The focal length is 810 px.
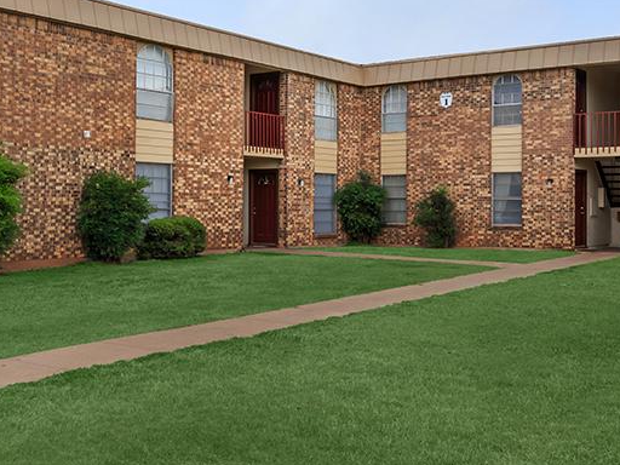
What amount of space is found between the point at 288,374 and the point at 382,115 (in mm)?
20086

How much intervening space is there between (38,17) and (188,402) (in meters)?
13.3

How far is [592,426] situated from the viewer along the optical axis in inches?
230

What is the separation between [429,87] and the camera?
84.4ft

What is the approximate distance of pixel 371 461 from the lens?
17.0 ft

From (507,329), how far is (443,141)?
646 inches

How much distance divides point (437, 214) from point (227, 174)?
6884mm

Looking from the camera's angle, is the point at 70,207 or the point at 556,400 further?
the point at 70,207

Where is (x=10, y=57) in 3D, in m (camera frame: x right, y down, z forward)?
(-6.22, -3.66, 16.93)

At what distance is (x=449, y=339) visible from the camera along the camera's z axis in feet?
30.0

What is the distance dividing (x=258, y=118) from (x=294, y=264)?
24.6 ft

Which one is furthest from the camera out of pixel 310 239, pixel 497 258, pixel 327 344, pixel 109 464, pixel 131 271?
pixel 310 239

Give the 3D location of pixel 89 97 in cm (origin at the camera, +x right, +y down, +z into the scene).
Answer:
(-501, -310, 1851)

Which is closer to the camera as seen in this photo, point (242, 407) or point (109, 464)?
point (109, 464)

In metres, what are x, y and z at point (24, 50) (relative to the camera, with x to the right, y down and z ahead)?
(-6.02, -3.88, 17.19)

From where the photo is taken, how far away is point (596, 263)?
18.3 m

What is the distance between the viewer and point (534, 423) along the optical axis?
5948mm

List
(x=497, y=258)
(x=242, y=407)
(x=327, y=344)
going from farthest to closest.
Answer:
(x=497, y=258) → (x=327, y=344) → (x=242, y=407)

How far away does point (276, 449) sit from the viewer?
5.41 metres

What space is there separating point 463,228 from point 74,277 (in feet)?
43.7

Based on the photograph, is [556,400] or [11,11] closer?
[556,400]

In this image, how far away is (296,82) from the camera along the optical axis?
79.9 ft

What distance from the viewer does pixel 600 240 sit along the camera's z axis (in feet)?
82.4
